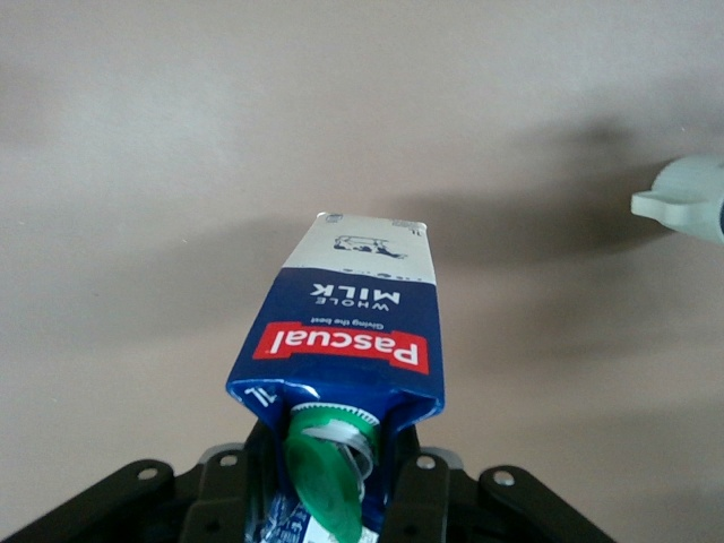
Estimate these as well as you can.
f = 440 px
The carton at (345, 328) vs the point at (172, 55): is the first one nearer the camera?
yep
